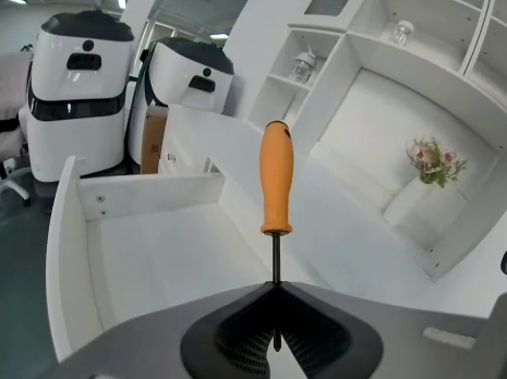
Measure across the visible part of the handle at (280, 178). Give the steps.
Real size: about 2.3 cm
Edge pixels: (260, 178), (291, 178)
Size in pixels = 291 - 260 = 31 px
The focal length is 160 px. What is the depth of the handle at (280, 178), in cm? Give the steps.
Depth = focal length * real size / size in pixels = 160 * 2.3 / 31 = 11.9 cm
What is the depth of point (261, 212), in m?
0.248
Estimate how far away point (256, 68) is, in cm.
94.3
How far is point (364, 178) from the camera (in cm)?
64.7
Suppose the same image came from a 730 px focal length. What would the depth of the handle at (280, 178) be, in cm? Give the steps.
Depth = focal length * real size / size in pixels = 730 * 2.3 / 31 = 54.2 cm
